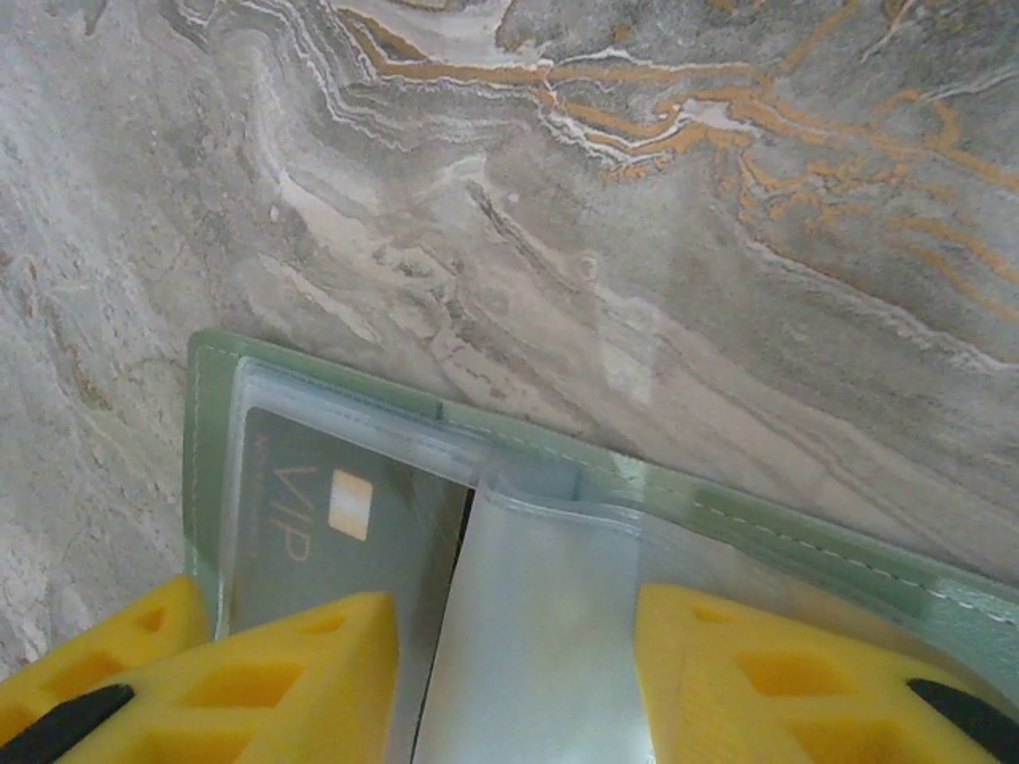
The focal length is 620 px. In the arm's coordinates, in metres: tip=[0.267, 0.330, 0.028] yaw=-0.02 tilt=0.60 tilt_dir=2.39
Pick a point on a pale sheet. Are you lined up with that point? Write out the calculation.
Pale sheet: pixel (542, 639)
Going straight down, the gripper lands at: (547, 593)
Offset right in the image ≈ -0.001 m
Offset up in the image ≈ -0.008 m
Image right, in the arm's axes = (cos(yaw), sin(yaw)) = (cos(-0.02), sin(-0.02)) = (1.000, -0.020)
Image up, in the arm's axes = (-sin(yaw), cos(yaw)) = (0.020, 1.000)
Move = offset right · image right + offset up · image up = -0.001 · (1.000, -0.020) + (-0.008) · (0.020, 1.000) = (-0.001, -0.008) m
New position = tip + move = (0.267, 0.330) + (-0.001, -0.008) = (0.266, 0.322) m
Distance to move = √((-0.001)² + (-0.008)²) = 0.008 m
Lined up (within 0.02 m)? 0.008 < 0.02, so yes
